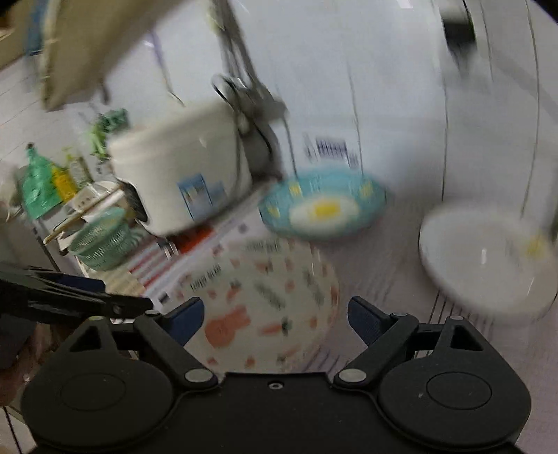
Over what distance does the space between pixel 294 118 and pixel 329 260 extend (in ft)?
1.003

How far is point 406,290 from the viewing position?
0.253 meters

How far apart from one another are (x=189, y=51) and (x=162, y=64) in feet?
0.484

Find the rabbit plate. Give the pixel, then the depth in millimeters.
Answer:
(272, 290), 297 millimeters

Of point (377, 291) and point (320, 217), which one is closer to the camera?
point (377, 291)

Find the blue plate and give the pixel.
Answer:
(324, 206)

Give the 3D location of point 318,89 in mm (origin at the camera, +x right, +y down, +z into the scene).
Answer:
(76, -269, 397)

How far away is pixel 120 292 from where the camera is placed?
0.341m

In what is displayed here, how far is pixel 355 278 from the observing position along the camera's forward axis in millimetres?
285

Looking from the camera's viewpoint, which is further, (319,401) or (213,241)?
(213,241)

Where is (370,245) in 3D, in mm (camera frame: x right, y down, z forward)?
(126, 7, 325)

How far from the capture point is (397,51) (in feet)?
0.893

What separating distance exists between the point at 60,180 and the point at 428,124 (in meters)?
1.644

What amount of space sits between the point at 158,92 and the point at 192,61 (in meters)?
0.224

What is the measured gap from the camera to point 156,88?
652 millimetres

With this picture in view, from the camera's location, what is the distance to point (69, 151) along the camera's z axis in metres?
1.102

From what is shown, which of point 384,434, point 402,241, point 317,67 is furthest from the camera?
point 317,67

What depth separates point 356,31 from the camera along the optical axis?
0.286 meters

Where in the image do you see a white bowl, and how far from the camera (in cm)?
[484, 258], 23.7 cm

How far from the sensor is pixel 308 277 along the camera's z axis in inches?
11.91
